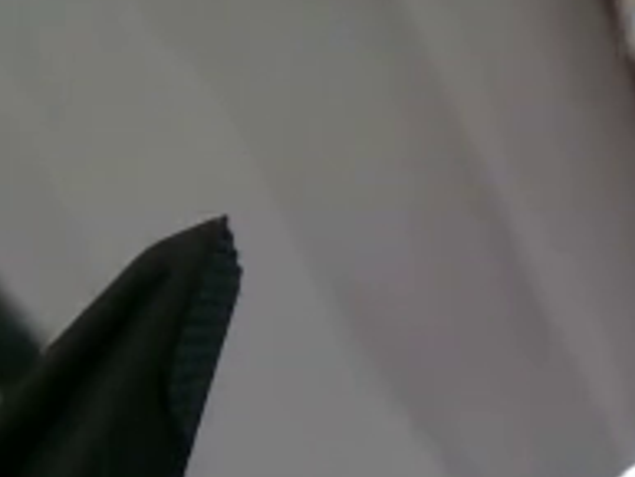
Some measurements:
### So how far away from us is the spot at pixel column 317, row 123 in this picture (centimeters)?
The spot at pixel column 317, row 123 sits about 84.0 cm away.

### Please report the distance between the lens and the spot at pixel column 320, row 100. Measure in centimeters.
Depth: 83.4 cm.

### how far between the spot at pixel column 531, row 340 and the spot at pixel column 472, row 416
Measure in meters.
About 0.091 m.

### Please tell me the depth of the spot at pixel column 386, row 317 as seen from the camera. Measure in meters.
I'd estimate 0.926 m.

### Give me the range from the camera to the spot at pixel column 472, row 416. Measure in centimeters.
The depth is 99.8 cm.

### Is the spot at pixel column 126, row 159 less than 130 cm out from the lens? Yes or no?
Yes

